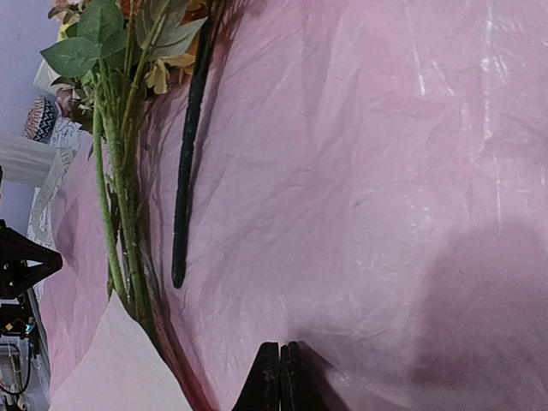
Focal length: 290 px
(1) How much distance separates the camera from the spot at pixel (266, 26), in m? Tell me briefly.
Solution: About 0.163 m.
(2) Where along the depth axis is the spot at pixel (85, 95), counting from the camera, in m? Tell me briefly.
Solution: 0.257 m.
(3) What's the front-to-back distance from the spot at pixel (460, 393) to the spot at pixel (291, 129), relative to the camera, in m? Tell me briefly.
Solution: Approximately 0.062 m.
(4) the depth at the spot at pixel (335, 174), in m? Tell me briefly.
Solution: Approximately 0.121 m.
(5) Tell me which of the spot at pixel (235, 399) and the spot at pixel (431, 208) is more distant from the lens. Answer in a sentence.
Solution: The spot at pixel (235, 399) is deeper.
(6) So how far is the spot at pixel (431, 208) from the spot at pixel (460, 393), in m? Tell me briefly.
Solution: Around 0.071 m.
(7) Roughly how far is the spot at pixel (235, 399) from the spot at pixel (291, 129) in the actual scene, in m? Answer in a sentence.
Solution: I get 0.140 m.
